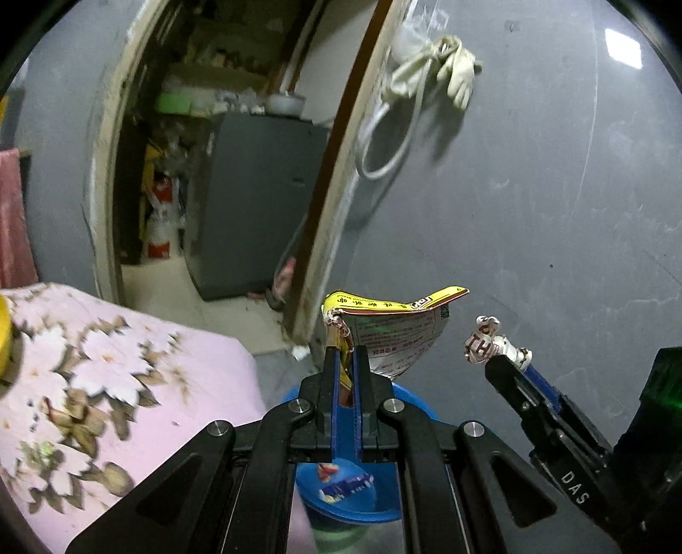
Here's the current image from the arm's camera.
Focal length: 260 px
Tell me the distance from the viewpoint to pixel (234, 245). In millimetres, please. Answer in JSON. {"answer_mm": 1056}
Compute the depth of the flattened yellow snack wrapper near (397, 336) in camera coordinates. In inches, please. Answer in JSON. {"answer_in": 5}
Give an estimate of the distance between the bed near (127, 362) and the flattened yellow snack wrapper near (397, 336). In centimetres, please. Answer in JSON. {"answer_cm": 29}
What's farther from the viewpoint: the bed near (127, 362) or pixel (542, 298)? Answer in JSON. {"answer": "pixel (542, 298)"}
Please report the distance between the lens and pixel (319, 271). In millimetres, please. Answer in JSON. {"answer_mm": 926}
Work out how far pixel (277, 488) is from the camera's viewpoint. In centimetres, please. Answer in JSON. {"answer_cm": 5}
